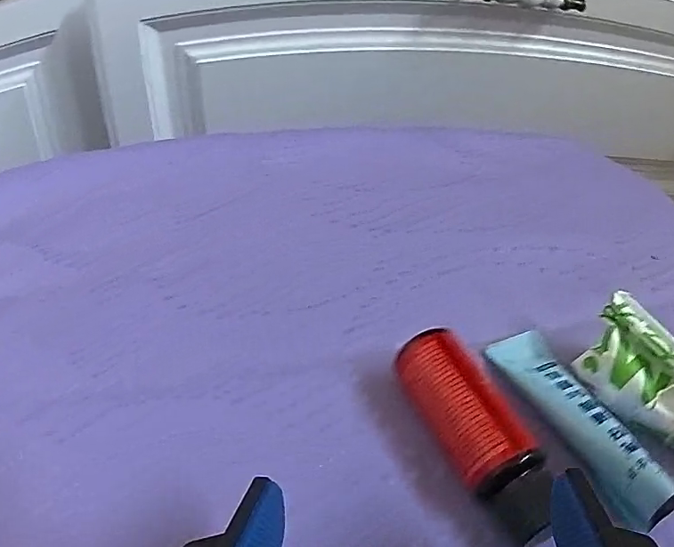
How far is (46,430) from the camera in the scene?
0.548ft

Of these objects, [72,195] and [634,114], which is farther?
[634,114]

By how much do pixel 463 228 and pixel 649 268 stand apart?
9.1 cm

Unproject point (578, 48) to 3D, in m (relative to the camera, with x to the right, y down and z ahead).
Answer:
(0.234, -0.238, 0.486)

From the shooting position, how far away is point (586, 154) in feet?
1.067

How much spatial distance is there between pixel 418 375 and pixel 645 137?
21.68 inches

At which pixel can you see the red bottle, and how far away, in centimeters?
(469, 422), 14.6 centimeters

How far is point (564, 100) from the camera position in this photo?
0.523 meters

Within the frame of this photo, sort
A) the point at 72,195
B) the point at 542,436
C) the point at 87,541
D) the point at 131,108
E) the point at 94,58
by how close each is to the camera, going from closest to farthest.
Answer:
the point at 87,541
the point at 542,436
the point at 72,195
the point at 94,58
the point at 131,108

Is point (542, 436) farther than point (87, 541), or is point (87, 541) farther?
point (542, 436)

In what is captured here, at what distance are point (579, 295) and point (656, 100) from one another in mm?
456

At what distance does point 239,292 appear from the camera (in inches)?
8.60

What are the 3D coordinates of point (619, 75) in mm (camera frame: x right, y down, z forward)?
(290, -224, 504)

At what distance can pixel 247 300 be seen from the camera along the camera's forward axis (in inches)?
8.43

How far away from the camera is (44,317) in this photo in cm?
21.2

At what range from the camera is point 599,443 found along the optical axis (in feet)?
0.462

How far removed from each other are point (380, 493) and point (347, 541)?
0.018 metres

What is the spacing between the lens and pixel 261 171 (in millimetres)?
290
